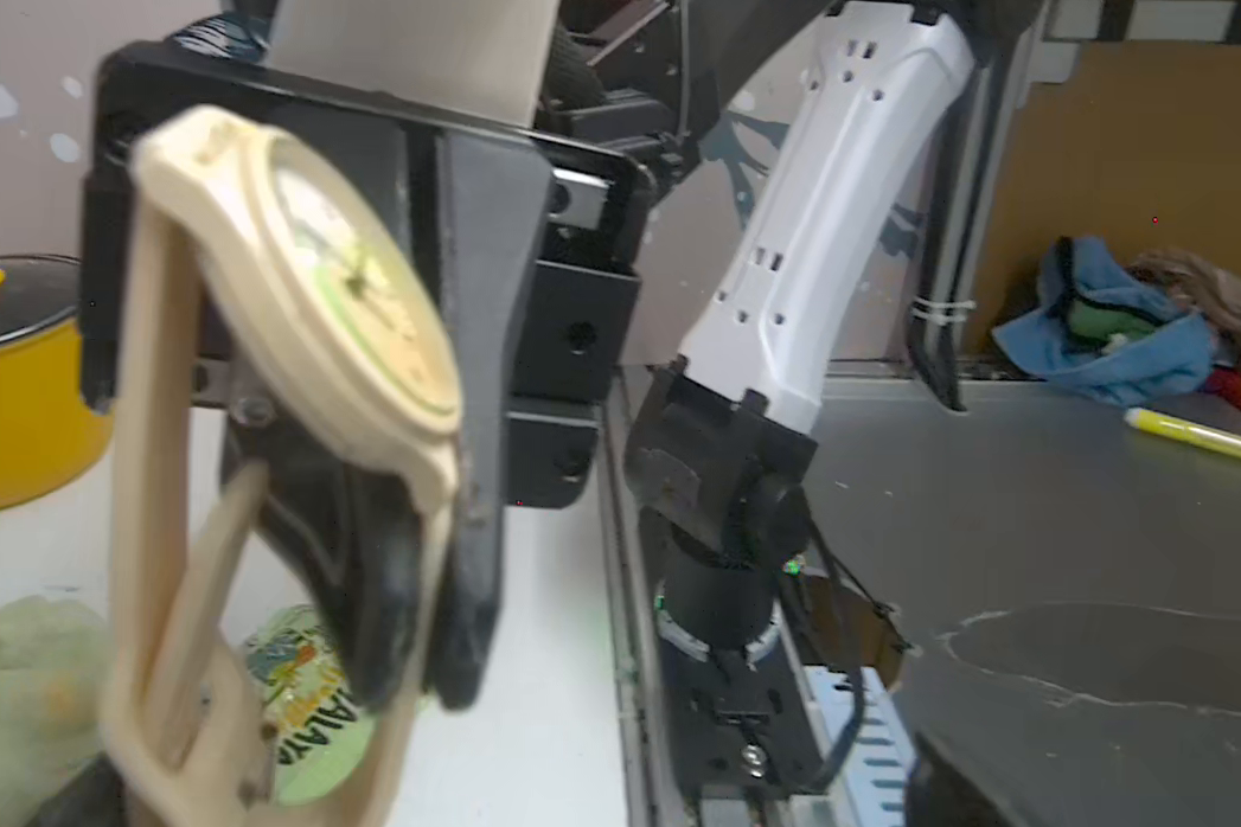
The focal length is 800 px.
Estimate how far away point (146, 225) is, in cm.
6.3
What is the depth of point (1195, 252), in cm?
73.8
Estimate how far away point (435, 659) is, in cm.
7.6
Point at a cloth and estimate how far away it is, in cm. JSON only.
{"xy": [1137, 369], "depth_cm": 66.9}
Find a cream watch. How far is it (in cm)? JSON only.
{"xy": [260, 230], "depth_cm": 6.0}
